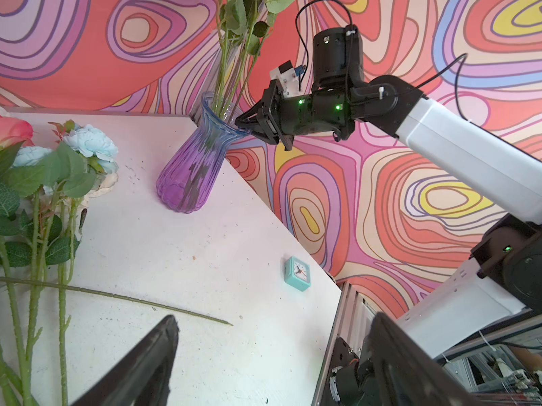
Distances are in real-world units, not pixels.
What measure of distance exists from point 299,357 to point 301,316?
0.262 ft

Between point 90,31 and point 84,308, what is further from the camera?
point 90,31

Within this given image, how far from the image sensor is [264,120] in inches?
14.11

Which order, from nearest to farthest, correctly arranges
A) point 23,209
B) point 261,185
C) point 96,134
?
point 23,209
point 96,134
point 261,185

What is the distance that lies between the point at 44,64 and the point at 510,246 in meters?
0.772

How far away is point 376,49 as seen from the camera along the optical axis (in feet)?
1.747

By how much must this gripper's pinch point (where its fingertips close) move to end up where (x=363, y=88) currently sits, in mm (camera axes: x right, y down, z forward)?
(123, -191, 202)

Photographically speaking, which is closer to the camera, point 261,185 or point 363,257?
point 363,257

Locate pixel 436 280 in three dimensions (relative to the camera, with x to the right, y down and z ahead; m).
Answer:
(0.442, 0.194, 0.606)

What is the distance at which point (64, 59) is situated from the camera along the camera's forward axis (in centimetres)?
43.2

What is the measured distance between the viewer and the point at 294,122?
14.19 inches

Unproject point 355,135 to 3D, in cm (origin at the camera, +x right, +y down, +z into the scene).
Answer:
(22.5, -16.7, 59.9)

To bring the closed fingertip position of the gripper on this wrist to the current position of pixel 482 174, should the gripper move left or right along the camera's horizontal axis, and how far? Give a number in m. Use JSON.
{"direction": "right", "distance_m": 0.255}

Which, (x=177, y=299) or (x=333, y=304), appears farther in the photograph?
(x=333, y=304)

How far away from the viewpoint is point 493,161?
0.866ft

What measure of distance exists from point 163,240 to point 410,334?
1.412 feet

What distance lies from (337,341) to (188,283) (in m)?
0.363

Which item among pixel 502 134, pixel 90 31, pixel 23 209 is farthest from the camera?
pixel 502 134

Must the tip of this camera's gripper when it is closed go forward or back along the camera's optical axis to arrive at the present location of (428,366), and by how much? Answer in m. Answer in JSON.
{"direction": "back", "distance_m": 0.028}

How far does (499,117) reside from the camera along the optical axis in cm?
46.8

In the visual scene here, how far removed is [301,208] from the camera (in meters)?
0.728

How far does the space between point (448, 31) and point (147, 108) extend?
75.0 centimetres

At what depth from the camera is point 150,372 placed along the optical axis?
0.075m

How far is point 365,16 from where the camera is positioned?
20.72 inches

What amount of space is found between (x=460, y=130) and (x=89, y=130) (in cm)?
50.4

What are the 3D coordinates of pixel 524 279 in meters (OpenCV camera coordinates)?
(0.281, 0.080, 0.250)

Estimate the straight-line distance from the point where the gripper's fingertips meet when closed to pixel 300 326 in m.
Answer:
0.451
